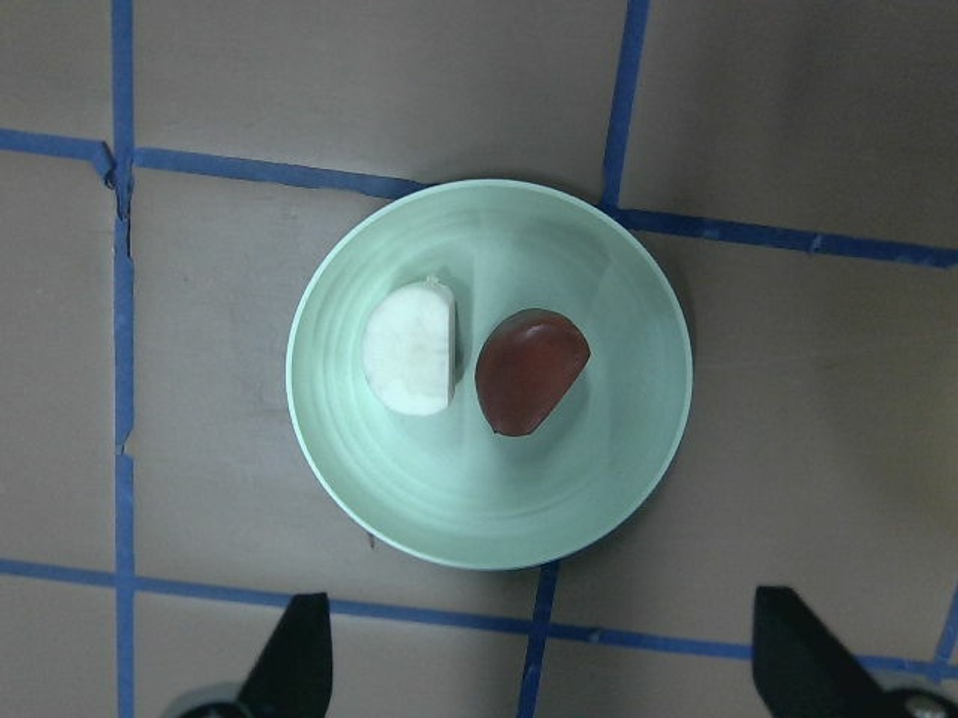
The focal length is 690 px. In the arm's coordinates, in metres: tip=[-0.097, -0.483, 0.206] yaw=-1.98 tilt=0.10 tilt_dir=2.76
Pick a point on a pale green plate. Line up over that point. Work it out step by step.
Pale green plate: pixel (467, 497)
Going straight down, the gripper lands at: (510, 405)
Error right in the picture ≈ -0.023 m
Error up in the picture ≈ -0.063 m
Picture right, in the arm's axes = (cos(yaw), sin(yaw)) = (cos(-1.98), sin(-1.98)) = (-0.398, -0.917)
Picture up, in the arm's axes = (-sin(yaw), cos(yaw)) = (0.917, -0.398)
Move = error right × picture right + error up × picture up = -0.023 × (-0.398, -0.917) + (-0.063) × (0.917, -0.398) = (-0.049, 0.046) m
Target = tip + move = (-0.097, -0.483) + (-0.049, 0.046) = (-0.146, -0.437) m
Length of the move = √((-0.049)² + 0.046²) = 0.067 m
Already lined up (within 0.02 m)? 0.067 ≥ 0.02, so no
